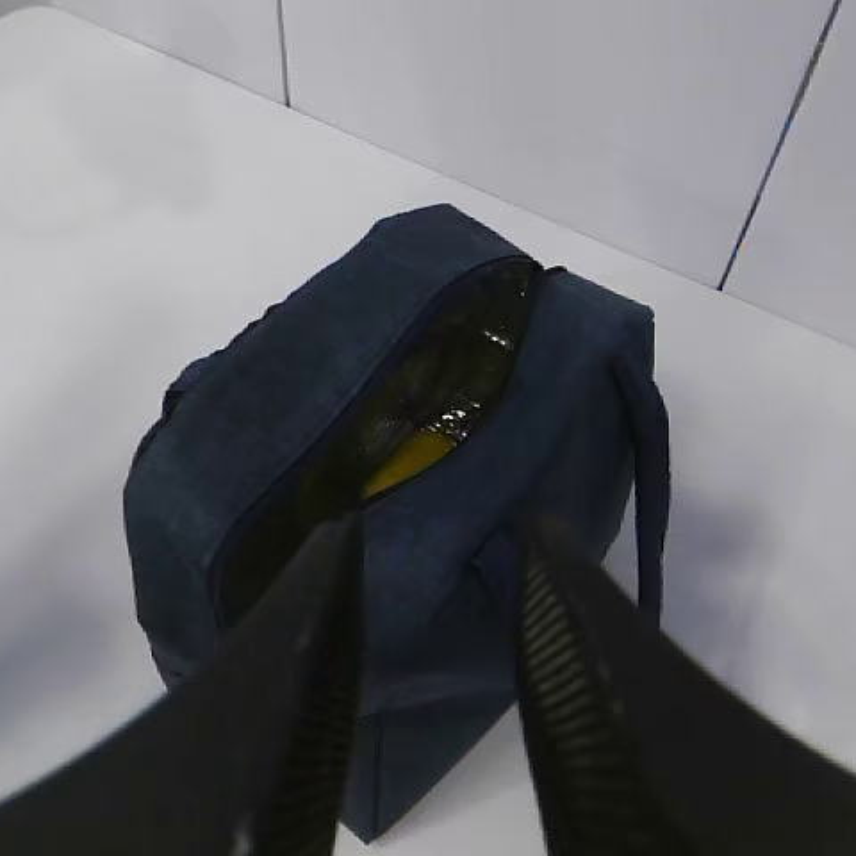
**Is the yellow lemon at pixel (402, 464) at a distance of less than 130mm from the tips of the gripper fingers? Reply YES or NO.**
NO

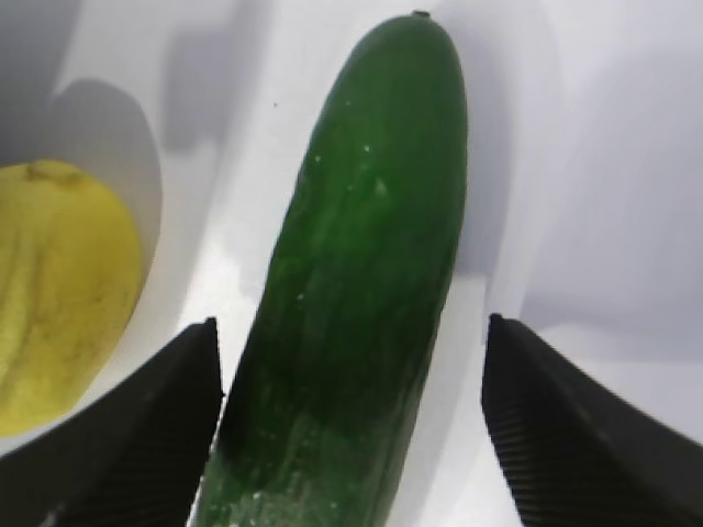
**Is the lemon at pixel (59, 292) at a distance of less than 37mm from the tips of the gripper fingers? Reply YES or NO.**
NO

